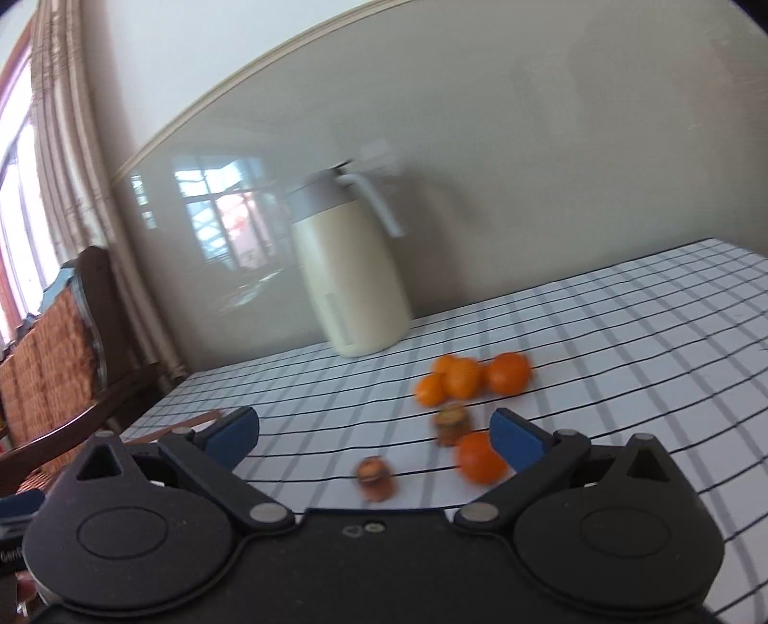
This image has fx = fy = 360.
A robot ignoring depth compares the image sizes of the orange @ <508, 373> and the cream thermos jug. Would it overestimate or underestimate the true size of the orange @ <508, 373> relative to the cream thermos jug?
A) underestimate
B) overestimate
B
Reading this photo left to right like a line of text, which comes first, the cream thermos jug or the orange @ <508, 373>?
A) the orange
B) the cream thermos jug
B
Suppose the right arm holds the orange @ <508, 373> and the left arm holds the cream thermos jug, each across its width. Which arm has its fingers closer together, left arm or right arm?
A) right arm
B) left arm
A
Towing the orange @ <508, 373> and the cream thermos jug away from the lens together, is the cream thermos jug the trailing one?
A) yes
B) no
B
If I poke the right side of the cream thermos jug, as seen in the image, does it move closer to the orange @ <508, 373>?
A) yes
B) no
B
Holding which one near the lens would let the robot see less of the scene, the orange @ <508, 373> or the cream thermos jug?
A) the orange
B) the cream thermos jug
B
